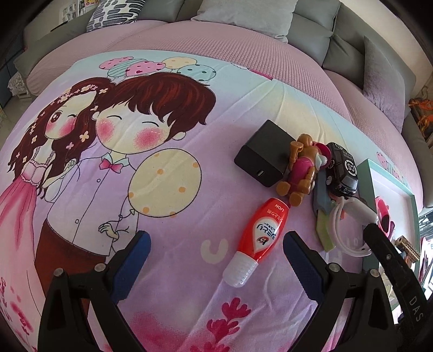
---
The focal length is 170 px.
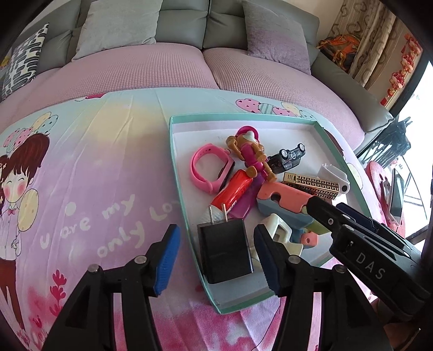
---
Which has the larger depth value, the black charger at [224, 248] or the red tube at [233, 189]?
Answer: red tube
